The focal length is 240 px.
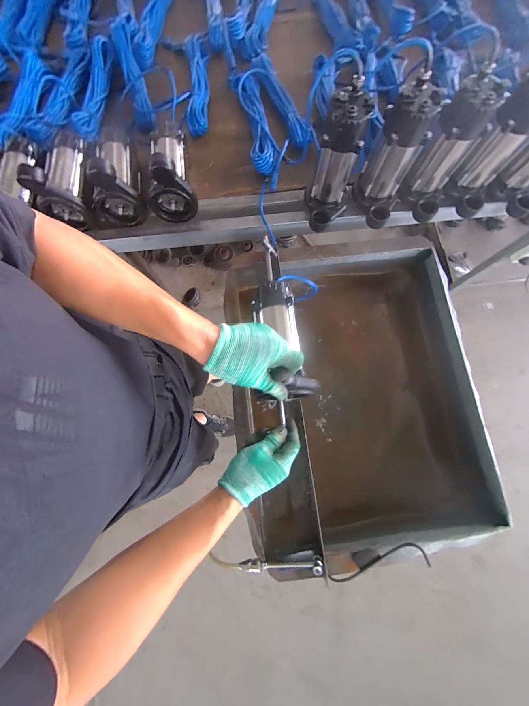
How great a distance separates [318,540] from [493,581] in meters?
1.221

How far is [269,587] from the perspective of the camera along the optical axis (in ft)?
3.802

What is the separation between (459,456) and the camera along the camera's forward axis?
0.592 metres

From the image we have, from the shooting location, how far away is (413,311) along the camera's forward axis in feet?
2.505

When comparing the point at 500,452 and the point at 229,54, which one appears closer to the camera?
the point at 229,54

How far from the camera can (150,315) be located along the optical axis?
0.285 metres

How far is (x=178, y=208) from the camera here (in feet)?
2.158

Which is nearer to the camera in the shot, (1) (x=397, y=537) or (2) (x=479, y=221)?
(1) (x=397, y=537)

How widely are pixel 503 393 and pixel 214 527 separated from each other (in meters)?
1.650

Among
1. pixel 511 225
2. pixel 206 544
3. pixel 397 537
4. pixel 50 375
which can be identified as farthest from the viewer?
pixel 511 225

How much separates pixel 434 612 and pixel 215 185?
195.6 centimetres

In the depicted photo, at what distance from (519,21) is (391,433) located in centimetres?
140.1

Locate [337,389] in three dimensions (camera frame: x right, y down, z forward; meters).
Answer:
(0.224, 0.112, 0.743)

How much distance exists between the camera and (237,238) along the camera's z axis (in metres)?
0.708

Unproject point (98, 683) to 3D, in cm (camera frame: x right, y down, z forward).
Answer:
(-17.0, 33.8, 24.8)

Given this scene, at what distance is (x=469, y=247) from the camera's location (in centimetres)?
154.1

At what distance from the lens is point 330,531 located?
60.6 centimetres

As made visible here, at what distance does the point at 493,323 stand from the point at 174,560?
6.108 ft

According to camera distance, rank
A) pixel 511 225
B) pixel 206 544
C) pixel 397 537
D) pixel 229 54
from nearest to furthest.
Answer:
pixel 206 544 → pixel 397 537 → pixel 229 54 → pixel 511 225

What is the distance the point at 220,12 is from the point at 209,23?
5.3cm

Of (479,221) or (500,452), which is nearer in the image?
(500,452)

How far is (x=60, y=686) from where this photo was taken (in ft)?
0.752

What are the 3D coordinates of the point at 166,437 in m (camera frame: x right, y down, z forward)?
(-0.168, 0.145, 0.417)
